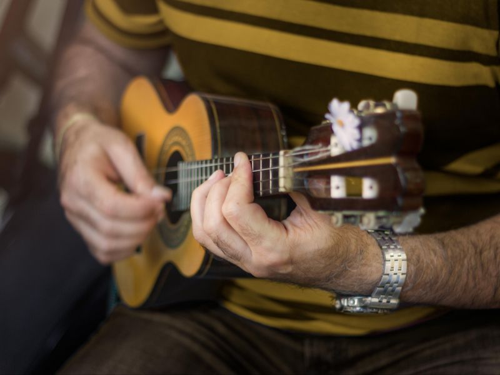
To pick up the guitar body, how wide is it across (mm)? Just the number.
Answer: 195
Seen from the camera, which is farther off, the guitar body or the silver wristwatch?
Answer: guitar body
